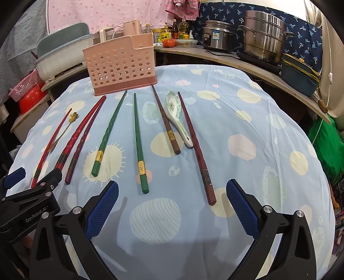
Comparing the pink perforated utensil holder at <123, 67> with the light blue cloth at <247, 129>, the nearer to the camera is the light blue cloth.
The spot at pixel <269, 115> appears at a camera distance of 0.22 metres.
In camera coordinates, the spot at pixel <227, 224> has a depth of 0.10 metres.
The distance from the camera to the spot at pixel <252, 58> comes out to 0.53 metres.
